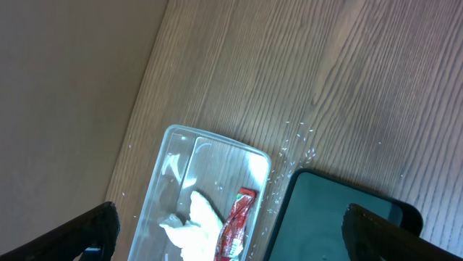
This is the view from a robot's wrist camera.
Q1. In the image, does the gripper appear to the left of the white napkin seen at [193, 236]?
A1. No

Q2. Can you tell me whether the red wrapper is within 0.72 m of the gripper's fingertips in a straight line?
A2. Yes

